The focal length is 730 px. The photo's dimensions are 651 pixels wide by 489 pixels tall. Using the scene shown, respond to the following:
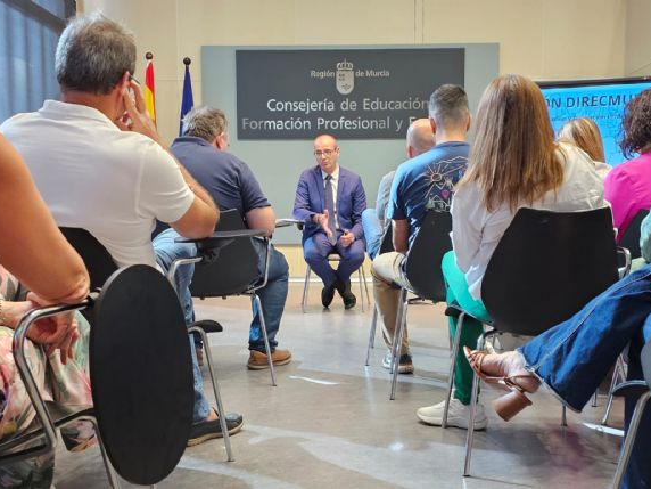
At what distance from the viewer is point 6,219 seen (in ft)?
3.70

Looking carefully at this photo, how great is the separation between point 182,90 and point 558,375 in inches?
248

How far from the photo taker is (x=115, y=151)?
6.37 feet

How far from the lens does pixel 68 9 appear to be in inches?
251

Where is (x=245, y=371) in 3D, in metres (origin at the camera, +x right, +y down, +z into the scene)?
(-0.41, 0.65, 3.75)

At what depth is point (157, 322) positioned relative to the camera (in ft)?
4.74

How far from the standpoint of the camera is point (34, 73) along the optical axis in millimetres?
5611

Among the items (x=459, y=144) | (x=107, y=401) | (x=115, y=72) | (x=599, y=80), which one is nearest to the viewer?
(x=107, y=401)

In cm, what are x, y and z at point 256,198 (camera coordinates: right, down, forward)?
(-32, -21, 339)

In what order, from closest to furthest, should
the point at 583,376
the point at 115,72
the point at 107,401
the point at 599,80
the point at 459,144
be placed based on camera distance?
the point at 107,401 < the point at 583,376 < the point at 115,72 < the point at 459,144 < the point at 599,80

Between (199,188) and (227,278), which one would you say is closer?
(199,188)

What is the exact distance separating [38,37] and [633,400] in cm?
533

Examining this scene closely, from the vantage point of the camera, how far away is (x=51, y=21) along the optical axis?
6.01 meters

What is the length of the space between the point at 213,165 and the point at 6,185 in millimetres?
2230

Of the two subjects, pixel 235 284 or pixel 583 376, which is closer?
pixel 583 376

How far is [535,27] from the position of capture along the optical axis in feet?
24.3

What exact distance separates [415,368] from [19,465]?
2.48 m

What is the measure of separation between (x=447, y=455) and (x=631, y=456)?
2.75 feet

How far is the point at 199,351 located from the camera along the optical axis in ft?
12.8

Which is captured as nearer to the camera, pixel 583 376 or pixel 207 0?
pixel 583 376

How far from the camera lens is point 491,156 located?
233cm

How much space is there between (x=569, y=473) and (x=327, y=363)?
1.75 metres

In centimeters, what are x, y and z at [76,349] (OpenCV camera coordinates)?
(-55, 23, 161)
